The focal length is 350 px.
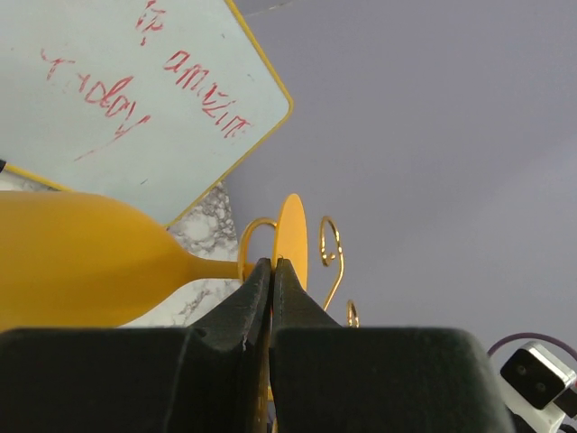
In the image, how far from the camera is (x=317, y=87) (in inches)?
28.77

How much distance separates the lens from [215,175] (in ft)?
1.744

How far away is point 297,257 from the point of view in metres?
0.181

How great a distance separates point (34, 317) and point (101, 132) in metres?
0.312

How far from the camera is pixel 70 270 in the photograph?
0.400ft

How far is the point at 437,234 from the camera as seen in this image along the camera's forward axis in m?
0.725

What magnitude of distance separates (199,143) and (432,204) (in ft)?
1.574

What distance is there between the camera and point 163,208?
0.518 m

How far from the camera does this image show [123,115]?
378mm

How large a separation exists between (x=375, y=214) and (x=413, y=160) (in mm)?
136

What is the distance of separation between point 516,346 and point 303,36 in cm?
76.7

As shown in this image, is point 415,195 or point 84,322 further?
point 415,195

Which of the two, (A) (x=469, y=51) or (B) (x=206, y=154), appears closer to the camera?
(B) (x=206, y=154)

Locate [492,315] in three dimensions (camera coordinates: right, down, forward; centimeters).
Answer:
(42.0, 19.7, 73.0)

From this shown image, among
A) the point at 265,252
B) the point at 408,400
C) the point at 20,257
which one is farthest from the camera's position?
the point at 265,252

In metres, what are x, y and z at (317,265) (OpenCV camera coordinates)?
(0.062, 0.105, 0.833)

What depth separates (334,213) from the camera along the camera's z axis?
787mm
